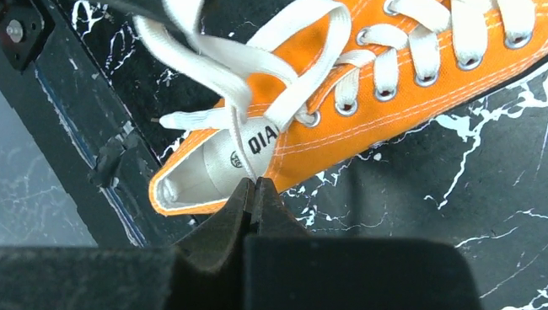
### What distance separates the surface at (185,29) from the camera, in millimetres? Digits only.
112

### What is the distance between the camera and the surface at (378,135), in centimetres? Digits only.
16.0

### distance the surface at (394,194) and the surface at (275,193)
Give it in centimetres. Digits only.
11.4

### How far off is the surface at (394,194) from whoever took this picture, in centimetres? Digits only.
21.2

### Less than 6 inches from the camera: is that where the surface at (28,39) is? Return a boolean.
false

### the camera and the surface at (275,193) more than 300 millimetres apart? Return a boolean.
false

